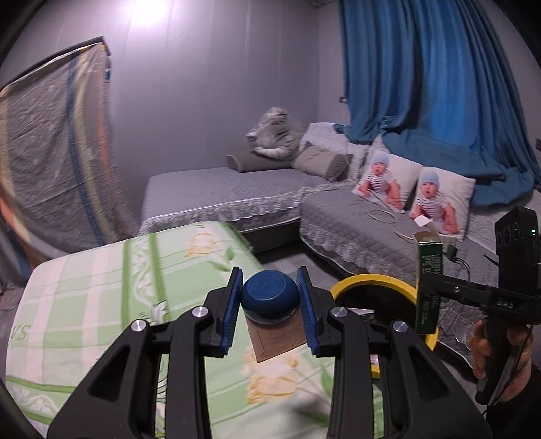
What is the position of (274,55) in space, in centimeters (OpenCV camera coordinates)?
(4.3, -179.6, 174.5)

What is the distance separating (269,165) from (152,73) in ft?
4.76

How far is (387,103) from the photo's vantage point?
140.0 centimetres

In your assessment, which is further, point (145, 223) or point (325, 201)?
point (325, 201)

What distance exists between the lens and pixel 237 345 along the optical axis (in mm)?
269

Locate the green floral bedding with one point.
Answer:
[101, 287]

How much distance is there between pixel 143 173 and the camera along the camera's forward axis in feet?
5.31

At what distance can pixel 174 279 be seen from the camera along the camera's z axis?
0.39m

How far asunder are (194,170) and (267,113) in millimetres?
872

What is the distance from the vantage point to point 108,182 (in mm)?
1063

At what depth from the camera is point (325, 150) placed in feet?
5.85

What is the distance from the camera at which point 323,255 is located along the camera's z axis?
3.895 feet

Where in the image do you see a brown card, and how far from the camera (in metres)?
(276,341), 0.105 metres

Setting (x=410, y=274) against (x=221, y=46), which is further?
(x=221, y=46)

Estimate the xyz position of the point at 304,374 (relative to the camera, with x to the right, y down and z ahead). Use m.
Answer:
(0.047, 0.213, 0.224)

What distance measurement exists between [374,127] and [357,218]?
103.1 centimetres

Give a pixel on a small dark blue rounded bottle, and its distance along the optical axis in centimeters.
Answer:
(271, 294), 9.2 centimeters

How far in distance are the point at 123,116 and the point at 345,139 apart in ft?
6.56

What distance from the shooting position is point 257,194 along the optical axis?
127.5 cm

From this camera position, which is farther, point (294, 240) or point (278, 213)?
point (294, 240)
